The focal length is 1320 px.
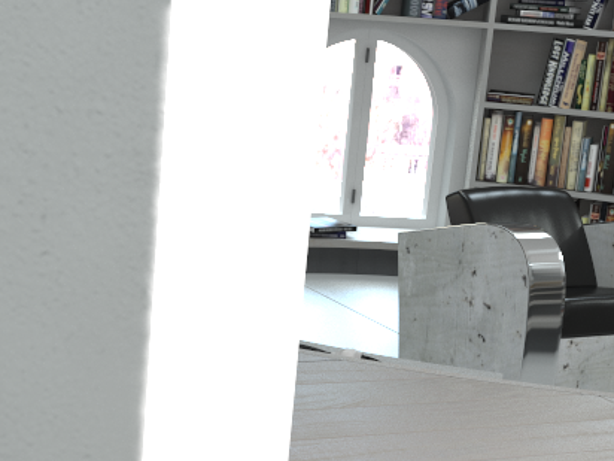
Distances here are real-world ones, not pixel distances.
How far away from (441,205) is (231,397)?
592 cm

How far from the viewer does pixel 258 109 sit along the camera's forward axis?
1252 millimetres

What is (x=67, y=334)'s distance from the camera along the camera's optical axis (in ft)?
3.96

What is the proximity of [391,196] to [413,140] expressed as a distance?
1504 mm

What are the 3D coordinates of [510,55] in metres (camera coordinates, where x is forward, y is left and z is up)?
(6.90, -1.02, 0.88)

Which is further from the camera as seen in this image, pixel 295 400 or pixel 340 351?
pixel 340 351

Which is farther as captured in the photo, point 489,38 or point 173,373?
point 489,38

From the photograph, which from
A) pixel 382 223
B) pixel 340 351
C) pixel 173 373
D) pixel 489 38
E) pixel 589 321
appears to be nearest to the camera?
pixel 173 373

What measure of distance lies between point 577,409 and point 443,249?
2390 mm

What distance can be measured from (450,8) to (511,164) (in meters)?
0.83

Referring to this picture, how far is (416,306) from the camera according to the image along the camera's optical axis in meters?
4.80

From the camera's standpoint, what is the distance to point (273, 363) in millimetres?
1311

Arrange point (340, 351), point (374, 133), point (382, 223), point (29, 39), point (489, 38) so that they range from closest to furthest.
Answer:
1. point (29, 39)
2. point (340, 351)
3. point (489, 38)
4. point (382, 223)
5. point (374, 133)

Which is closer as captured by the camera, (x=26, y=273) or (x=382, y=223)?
(x=26, y=273)

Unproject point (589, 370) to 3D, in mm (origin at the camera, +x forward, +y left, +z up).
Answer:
(4501, -935, -470)

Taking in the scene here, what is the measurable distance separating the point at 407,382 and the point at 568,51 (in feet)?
14.8

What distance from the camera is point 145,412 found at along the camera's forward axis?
4.13ft

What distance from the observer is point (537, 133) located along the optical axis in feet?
21.9

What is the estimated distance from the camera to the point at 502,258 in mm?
4403

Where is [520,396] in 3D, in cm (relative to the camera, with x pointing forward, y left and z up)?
(234, -37, -29)

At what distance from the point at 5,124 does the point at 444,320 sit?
3.62 m

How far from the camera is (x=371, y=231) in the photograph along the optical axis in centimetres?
700

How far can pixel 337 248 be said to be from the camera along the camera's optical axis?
668 cm
